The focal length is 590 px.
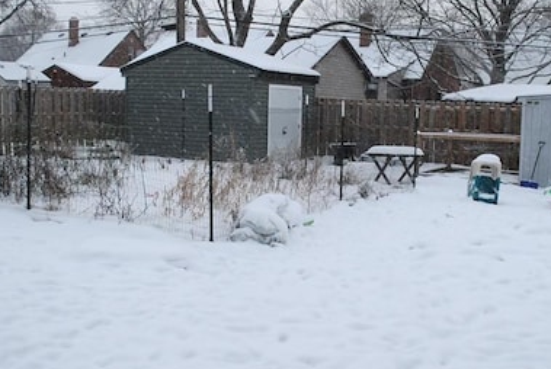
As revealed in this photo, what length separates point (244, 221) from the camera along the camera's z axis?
7.15 meters

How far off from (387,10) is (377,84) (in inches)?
163

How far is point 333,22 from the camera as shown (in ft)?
67.8

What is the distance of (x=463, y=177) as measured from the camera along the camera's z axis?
14452mm

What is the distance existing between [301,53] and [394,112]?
33.3 ft

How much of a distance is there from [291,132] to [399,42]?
12.8 m

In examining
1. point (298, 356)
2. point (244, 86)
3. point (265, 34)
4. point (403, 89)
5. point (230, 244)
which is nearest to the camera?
point (298, 356)

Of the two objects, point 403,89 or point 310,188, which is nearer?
point 310,188

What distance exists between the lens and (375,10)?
30.6 metres

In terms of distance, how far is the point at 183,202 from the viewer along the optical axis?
8.37 m

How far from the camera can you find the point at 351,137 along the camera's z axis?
18148 millimetres

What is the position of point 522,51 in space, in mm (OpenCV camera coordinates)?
(11366, -6112, 26217)

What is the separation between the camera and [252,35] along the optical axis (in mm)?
29174

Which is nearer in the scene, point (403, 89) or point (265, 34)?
point (265, 34)

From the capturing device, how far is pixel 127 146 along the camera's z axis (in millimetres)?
16314

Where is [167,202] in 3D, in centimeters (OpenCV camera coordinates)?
(-158, 26, 883)

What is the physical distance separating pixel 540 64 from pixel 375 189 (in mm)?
20171

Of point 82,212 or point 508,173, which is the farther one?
point 508,173

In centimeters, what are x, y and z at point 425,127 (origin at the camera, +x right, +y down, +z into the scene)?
(444, -170, 1717)

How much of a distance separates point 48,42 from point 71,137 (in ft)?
106

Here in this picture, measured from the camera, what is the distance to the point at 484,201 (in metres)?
10.4

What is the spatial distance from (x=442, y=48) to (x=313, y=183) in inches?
853

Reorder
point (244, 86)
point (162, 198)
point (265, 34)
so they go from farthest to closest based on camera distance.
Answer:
point (265, 34) > point (244, 86) > point (162, 198)
